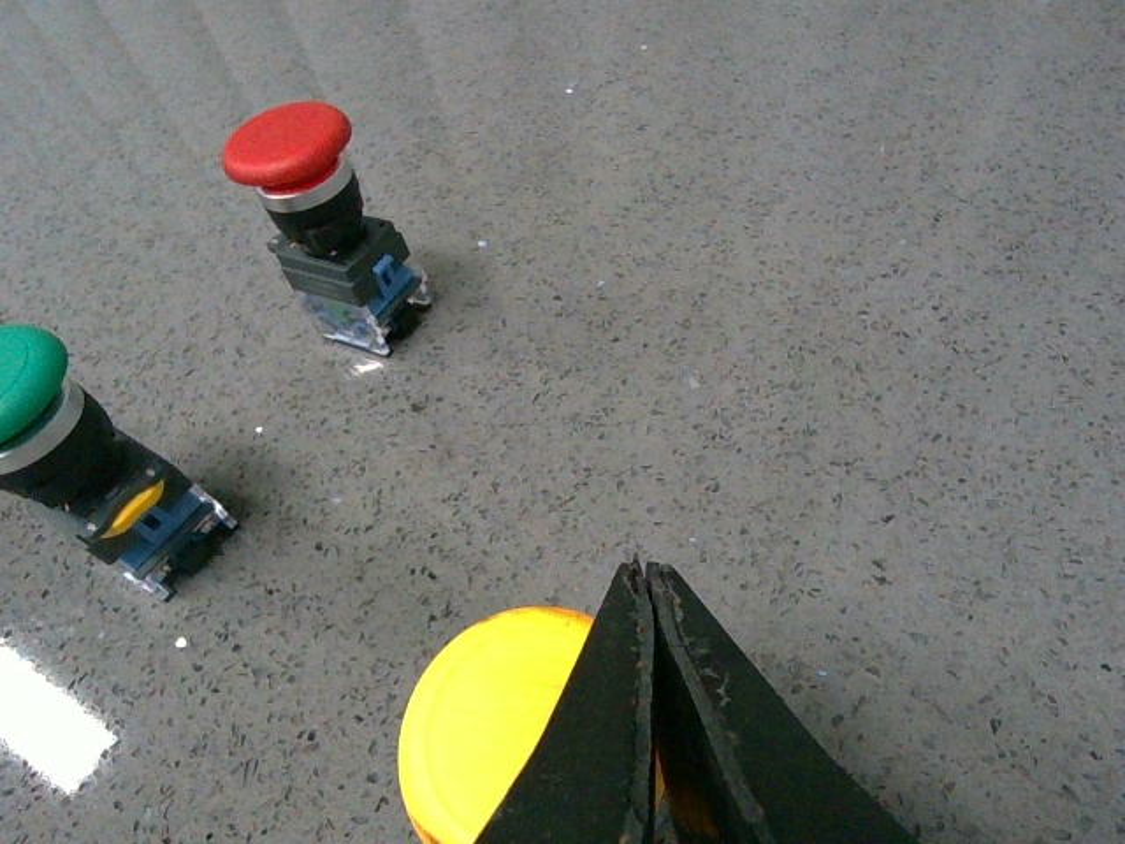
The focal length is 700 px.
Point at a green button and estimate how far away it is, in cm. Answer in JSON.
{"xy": [32, 356], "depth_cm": 14.9}
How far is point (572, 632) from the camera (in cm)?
9.5
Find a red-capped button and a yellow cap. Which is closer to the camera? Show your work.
Red-capped button: pixel (287, 148), depth ≈ 19.1 cm
Yellow cap: pixel (486, 695), depth ≈ 9.2 cm
Compare the depths: 9.2 < 19.1
Closer to the camera: yellow cap
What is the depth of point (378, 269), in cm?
21.9
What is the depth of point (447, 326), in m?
0.239
